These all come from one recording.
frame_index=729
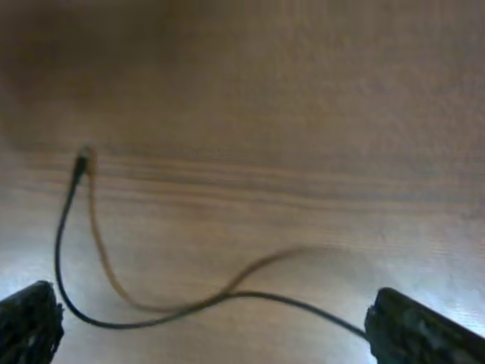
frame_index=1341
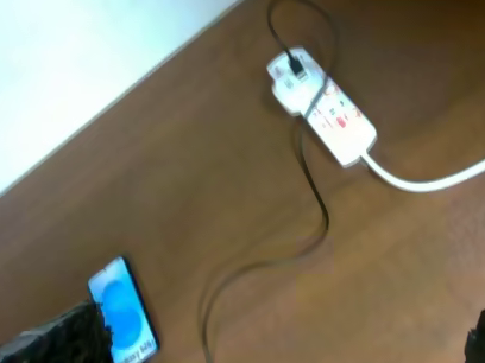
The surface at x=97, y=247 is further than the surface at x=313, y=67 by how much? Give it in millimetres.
125 millimeters

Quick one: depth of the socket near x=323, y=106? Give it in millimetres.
537 millimeters

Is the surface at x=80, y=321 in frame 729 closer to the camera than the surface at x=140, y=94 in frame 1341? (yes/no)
yes

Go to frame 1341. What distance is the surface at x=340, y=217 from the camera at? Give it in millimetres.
500 millimeters

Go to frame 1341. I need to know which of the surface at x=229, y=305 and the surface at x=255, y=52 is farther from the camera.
the surface at x=255, y=52

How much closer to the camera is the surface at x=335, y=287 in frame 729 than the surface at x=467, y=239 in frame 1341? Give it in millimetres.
164 millimeters

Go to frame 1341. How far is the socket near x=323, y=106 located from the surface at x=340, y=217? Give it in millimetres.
160 millimeters

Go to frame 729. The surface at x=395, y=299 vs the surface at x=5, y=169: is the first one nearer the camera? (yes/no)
yes

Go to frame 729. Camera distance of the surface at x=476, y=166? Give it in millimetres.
240 millimeters

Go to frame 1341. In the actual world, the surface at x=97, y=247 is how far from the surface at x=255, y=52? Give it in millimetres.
414 millimeters

